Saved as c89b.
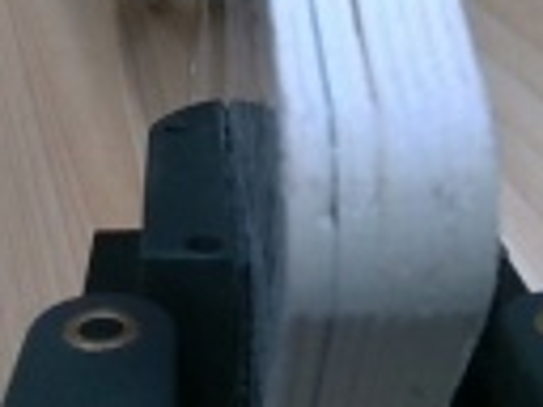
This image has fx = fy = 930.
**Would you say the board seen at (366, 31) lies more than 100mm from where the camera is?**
No.

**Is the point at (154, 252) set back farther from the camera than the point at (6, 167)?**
No.

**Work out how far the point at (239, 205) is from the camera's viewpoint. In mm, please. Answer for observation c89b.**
85mm.

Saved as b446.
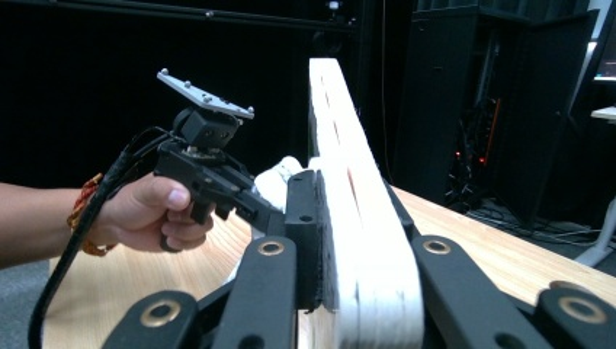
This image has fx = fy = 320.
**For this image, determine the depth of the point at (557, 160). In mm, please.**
1491mm.

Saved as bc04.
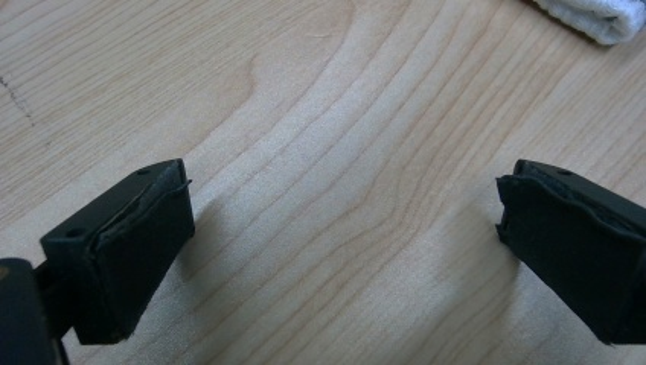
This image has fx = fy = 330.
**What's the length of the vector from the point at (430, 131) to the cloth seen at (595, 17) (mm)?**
78mm.

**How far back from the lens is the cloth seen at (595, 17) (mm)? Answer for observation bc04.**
119mm.

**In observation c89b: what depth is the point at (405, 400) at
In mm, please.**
63mm.

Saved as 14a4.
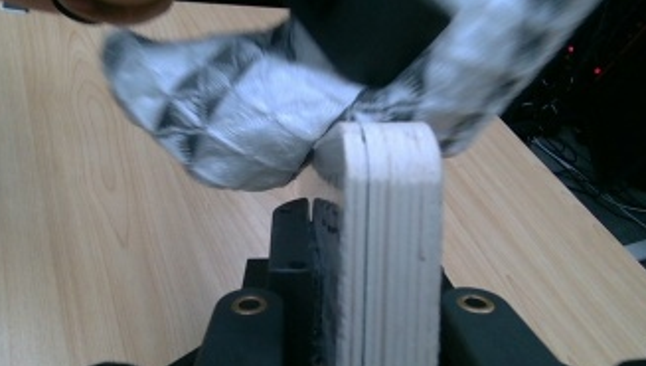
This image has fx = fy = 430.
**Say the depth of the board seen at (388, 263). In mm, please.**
59mm.

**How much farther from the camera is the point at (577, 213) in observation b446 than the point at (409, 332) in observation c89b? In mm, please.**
1595mm.

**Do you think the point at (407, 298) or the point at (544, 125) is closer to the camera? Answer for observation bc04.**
The point at (407, 298).

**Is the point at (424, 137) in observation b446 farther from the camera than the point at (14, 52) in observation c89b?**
Yes.

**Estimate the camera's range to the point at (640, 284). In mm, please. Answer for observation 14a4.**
428mm.

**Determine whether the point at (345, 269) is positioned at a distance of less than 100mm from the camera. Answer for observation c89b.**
Yes.

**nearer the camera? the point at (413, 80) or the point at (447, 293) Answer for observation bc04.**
The point at (447, 293).

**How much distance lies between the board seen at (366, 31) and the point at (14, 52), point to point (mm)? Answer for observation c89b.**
193mm.

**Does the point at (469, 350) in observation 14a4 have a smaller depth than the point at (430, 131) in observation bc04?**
Yes.

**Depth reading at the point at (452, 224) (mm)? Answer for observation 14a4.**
395mm.

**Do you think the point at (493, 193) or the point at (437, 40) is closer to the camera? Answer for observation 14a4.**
The point at (437, 40).

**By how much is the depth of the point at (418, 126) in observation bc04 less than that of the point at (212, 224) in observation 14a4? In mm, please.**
196mm.

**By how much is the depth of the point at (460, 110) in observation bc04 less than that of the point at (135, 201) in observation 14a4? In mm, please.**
183mm.

